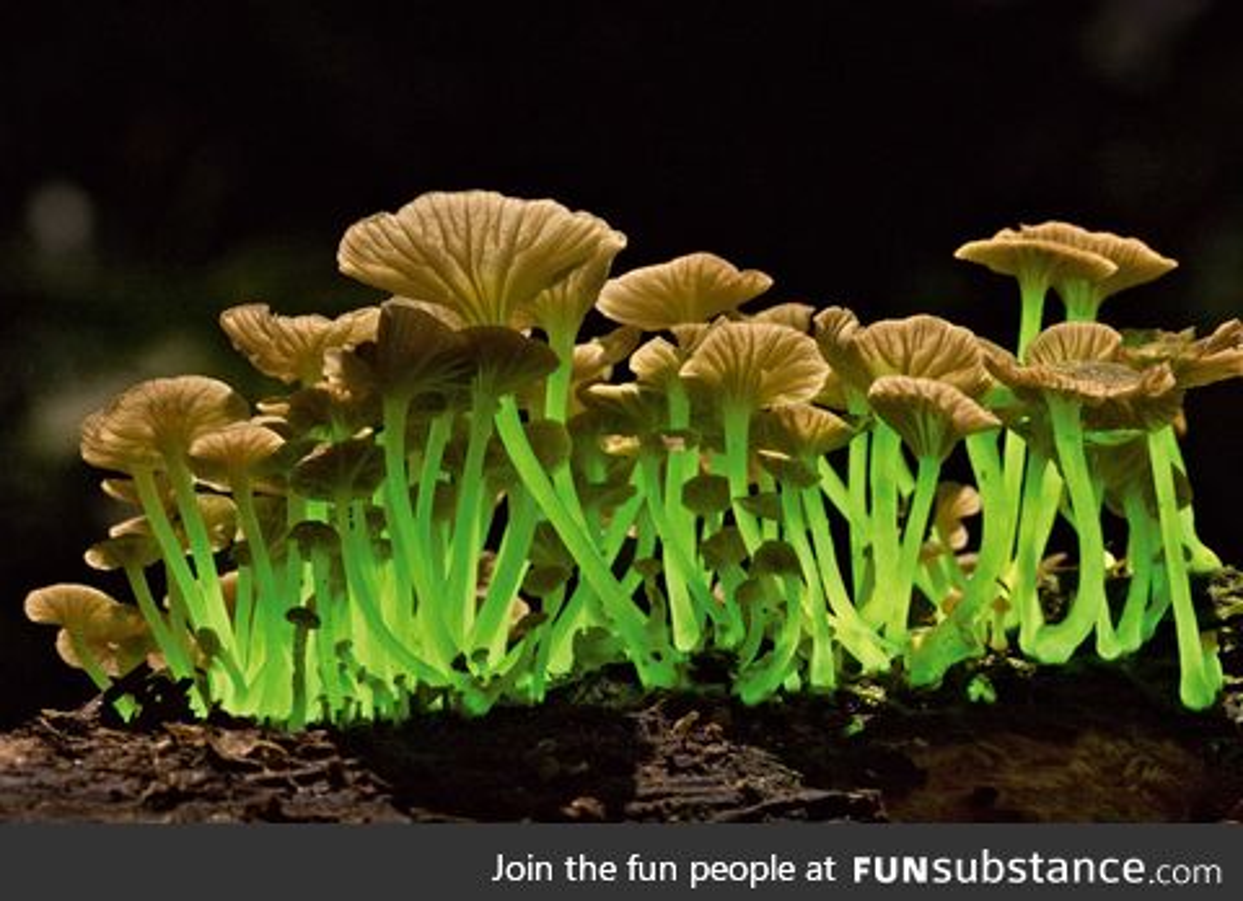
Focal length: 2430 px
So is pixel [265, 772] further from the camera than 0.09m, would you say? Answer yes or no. yes
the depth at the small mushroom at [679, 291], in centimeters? 22.8cm, roughly.
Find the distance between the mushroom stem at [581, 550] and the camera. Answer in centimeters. It's about 22.0cm away.
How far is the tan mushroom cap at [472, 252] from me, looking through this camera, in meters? 0.209m.
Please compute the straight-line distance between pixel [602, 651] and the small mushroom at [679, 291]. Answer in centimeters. Approximately 3.4cm.
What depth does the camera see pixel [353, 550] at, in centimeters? 21.8cm.
